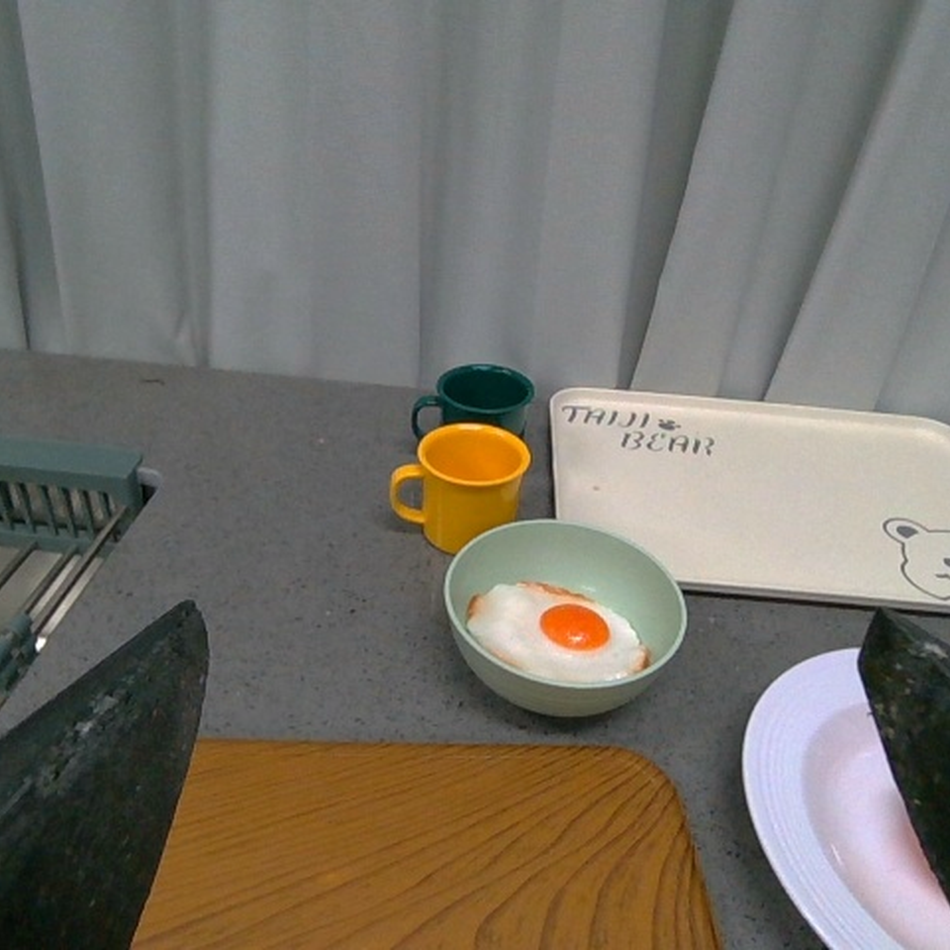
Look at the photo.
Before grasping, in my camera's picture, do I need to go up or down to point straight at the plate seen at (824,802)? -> To aim directly at the plate seen at (824,802), the end effector must shift, in its own camera frame, down.
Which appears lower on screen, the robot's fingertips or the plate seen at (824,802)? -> The plate seen at (824,802) is lower in the photo.
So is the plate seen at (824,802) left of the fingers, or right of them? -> To bring the tool in line with the plate seen at (824,802), nudge it right.
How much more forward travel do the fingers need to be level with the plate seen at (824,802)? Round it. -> To be level with the plate seen at (824,802), the gripper must still advance 0.18 m.
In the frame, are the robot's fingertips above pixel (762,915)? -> Yes.
